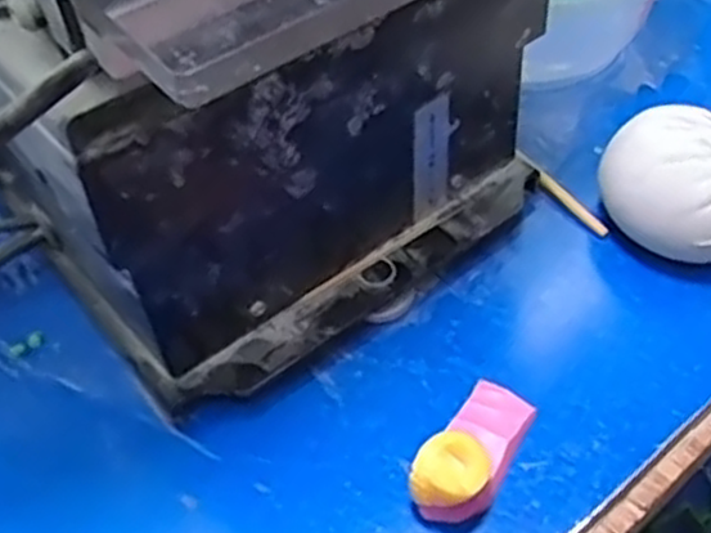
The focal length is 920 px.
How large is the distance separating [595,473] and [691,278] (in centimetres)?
8.5

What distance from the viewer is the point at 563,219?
0.346 metres

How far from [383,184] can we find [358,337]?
0.175 feet

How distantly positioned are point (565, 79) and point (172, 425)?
21.8cm

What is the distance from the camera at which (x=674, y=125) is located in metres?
0.320

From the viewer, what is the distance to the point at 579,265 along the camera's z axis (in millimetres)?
332

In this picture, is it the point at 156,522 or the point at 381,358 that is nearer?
the point at 156,522

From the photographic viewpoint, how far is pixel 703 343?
0.303m

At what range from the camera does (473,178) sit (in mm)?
337

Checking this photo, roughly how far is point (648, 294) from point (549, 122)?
96 millimetres

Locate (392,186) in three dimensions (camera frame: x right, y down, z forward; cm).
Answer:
(1.3, -2.7, 30.7)

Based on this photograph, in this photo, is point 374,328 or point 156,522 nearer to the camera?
point 156,522

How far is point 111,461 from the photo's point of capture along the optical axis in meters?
0.297

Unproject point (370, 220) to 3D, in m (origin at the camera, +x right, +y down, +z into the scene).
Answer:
(0.006, -0.016, 0.313)

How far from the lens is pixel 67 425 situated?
0.305m

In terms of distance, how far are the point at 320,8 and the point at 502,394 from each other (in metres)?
0.155

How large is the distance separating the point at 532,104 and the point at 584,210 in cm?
7.1

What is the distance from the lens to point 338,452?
29.1 cm

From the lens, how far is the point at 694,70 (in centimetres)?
39.3

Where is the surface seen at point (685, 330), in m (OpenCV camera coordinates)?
(0.114, 0.022, 0.307)
